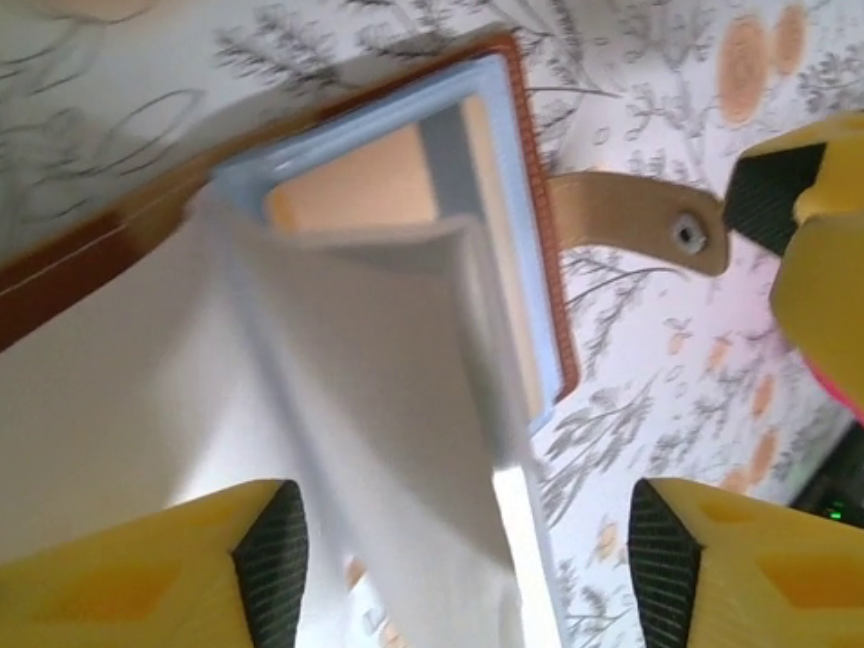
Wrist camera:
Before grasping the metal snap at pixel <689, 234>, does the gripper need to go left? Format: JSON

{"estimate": false}

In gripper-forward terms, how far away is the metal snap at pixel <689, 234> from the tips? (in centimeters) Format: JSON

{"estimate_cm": 8.2}

